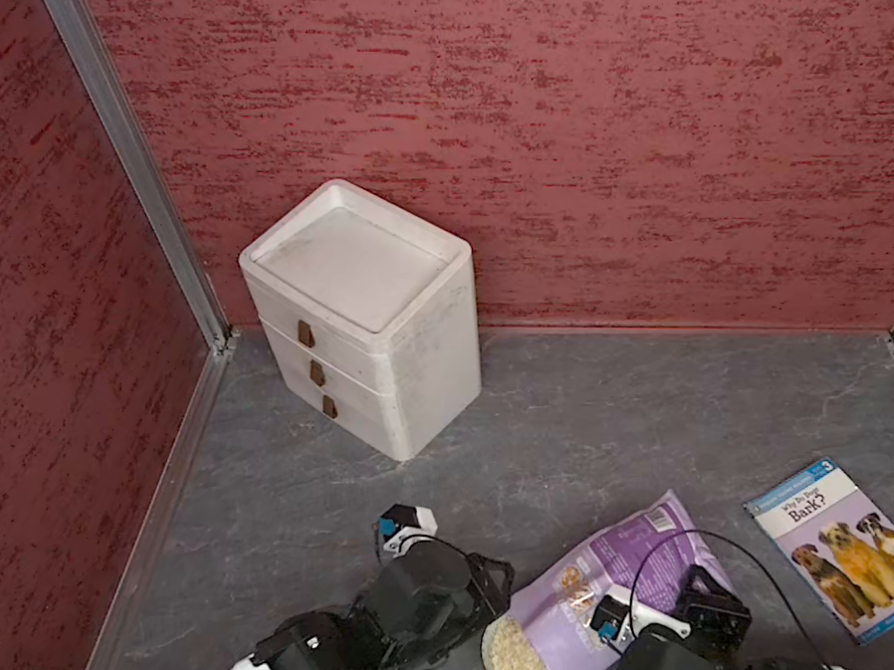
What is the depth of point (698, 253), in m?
1.141
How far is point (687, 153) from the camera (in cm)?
100.4
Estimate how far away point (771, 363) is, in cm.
119.4
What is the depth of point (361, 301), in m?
0.921
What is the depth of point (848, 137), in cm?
98.9
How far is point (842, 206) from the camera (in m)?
1.077
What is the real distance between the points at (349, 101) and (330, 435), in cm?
47.5
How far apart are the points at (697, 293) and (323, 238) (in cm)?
60.2
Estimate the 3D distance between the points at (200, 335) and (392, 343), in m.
0.531
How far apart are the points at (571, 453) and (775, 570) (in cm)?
32.6
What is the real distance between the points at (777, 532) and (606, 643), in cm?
39.6
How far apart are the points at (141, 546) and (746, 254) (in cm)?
100.5
